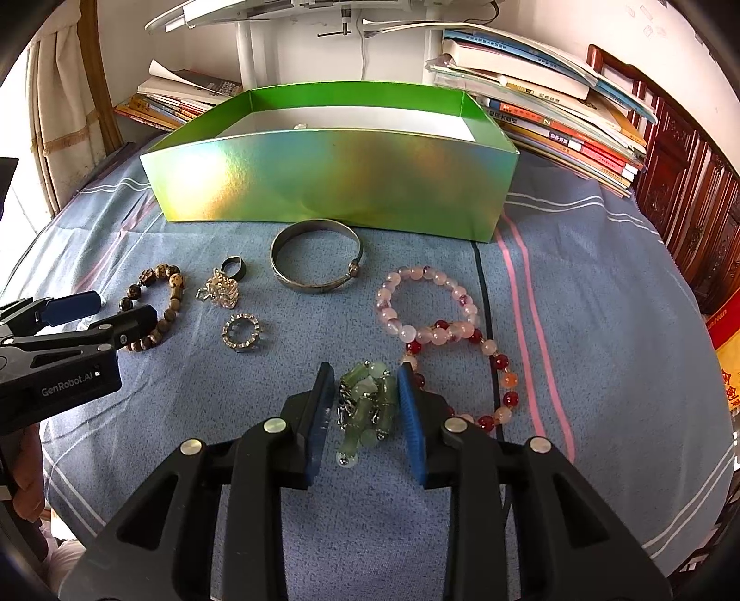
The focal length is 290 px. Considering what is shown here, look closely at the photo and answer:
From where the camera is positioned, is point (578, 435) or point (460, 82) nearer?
point (578, 435)

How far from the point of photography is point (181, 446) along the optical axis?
2.40 inches

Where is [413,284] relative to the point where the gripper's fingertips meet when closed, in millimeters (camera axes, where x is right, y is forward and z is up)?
(27, 36, 46)

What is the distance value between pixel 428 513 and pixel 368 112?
0.371m

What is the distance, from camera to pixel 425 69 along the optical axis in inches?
14.04

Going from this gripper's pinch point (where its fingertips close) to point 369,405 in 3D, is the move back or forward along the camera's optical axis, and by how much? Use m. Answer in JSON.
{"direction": "back", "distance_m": 0.021}

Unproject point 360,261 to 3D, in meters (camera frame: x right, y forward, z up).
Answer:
(-0.003, 0.176, 0.024)

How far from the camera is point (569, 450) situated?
100 millimetres

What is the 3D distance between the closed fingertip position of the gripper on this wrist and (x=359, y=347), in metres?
0.017

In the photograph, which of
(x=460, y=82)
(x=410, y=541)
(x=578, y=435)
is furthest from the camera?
(x=460, y=82)

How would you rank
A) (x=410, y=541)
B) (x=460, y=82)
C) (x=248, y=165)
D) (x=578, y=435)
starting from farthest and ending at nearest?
(x=460, y=82) → (x=248, y=165) → (x=578, y=435) → (x=410, y=541)

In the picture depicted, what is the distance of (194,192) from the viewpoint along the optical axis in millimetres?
180

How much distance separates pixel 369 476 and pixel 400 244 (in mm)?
140

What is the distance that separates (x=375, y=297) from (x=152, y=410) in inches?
5.55

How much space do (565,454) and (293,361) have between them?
0.478 feet

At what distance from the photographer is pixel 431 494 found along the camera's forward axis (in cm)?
9.4

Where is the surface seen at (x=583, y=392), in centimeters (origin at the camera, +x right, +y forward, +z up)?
(12.1, 11.8, -5.1)

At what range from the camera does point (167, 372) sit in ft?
0.415

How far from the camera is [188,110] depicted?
36.7 cm

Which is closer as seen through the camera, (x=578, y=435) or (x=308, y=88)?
(x=578, y=435)

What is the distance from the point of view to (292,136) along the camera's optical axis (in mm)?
142

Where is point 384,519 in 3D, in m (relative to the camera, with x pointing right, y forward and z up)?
(0.007, 0.088, -0.087)

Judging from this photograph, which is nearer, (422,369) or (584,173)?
(422,369)

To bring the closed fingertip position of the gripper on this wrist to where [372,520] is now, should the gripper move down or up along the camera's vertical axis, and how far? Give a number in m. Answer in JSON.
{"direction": "down", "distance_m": 0.050}

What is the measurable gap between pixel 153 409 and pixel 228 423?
0.161ft

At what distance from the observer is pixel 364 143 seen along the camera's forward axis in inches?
5.62

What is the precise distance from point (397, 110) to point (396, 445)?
0.337 m
